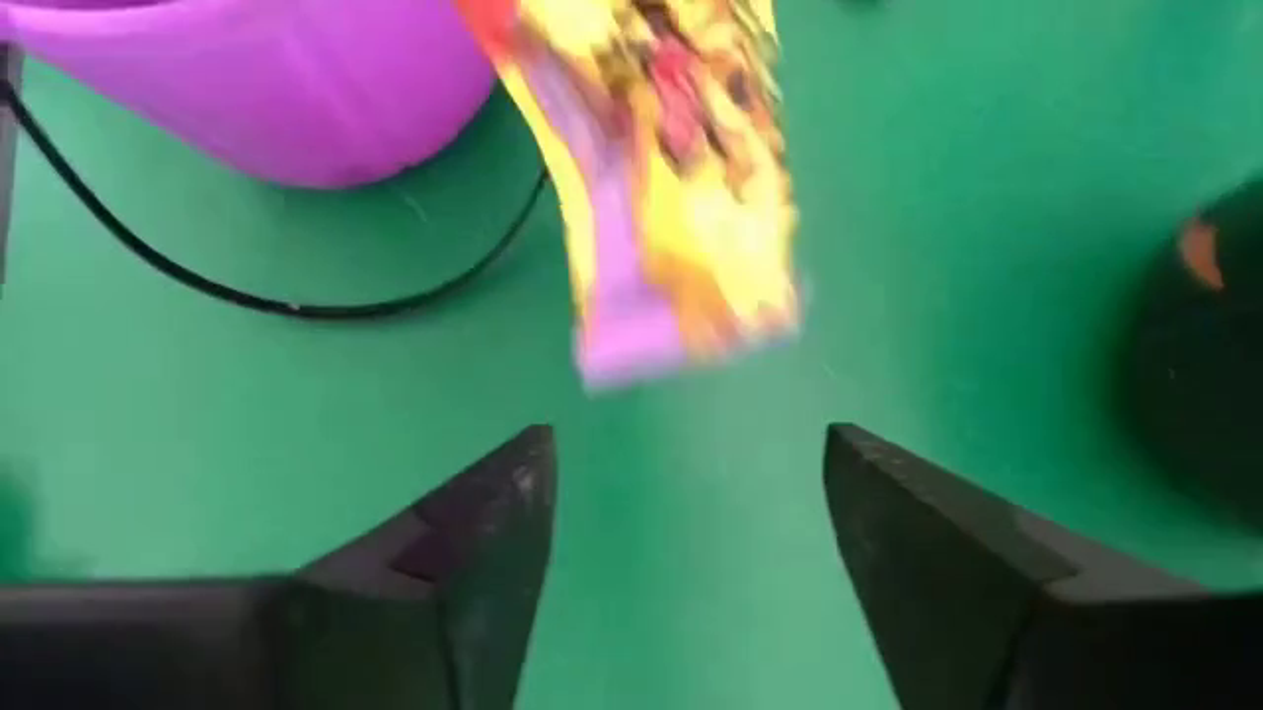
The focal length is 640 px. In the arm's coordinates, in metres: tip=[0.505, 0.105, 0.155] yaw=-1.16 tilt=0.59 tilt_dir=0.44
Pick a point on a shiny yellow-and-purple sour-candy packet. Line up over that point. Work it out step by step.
Shiny yellow-and-purple sour-candy packet: pixel (638, 79)
Spot straight below the gripper: (662, 484)
Gap right in the image ≈ -0.008 m
Gap up in the image ≈ 0.042 m
Image right, in the arm's axes = (cos(yaw), sin(yaw)) = (cos(-1.16), sin(-1.16)) = (0.399, -0.917)
Image up, in the arm's axes = (-sin(yaw), cos(yaw)) = (0.917, 0.399)
Move = gap right * image right + gap up * image up = -0.008 * (0.399, -0.917) + 0.042 * (0.917, 0.399) = (0.035, 0.024) m
Goal = tip + move = (0.505, 0.105) + (0.035, 0.024) = (0.540, 0.129) m
Length of the move = sqrt(0.035^2 + 0.024^2) = 0.042 m
Lined up to begin with (within 0.02 m)? 0.042 >= 0.02, so no
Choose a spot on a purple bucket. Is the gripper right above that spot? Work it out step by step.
Purple bucket: pixel (318, 89)
Spot straight below the gripper: (662, 484)
Gap right in the image ≈ -0.103 m
Gap up in the image ≈ 0.110 m
Image right, in the arm's axes = (cos(yaw), sin(yaw)) = (cos(-1.16), sin(-1.16)) = (0.399, -0.917)
Image up, in the arm's axes = (-sin(yaw), cos(yaw)) = (0.917, 0.399)
Move = gap right * image right + gap up * image up = -0.103 * (0.399, -0.917) + 0.110 * (0.917, 0.399) = (0.060, 0.138) m
Goal = tip + move = (0.505, 0.105) + (0.060, 0.138) = (0.565, 0.243) m
Length of the move = sqrt(0.060^2 + 0.138^2) = 0.150 m
Lined up (within 0.02 m)? 0.150 >= 0.02, so no
